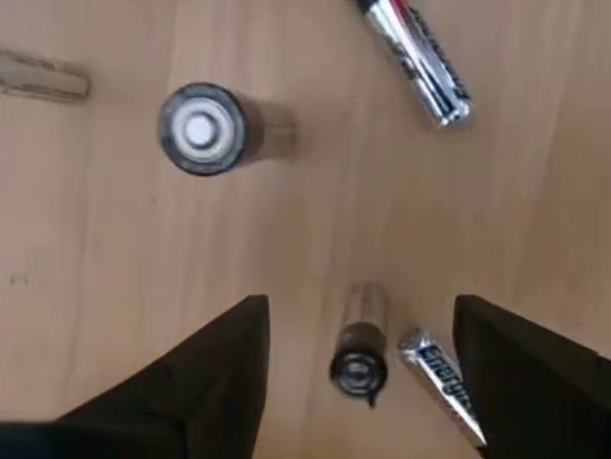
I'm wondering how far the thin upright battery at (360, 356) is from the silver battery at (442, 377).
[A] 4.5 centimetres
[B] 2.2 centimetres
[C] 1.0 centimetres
[A]
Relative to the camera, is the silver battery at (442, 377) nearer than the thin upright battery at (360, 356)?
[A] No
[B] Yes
[A]
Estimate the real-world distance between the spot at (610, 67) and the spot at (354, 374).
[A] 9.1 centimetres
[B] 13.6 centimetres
[A]
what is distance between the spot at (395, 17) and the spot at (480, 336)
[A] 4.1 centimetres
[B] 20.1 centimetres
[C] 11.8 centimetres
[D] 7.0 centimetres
[D]
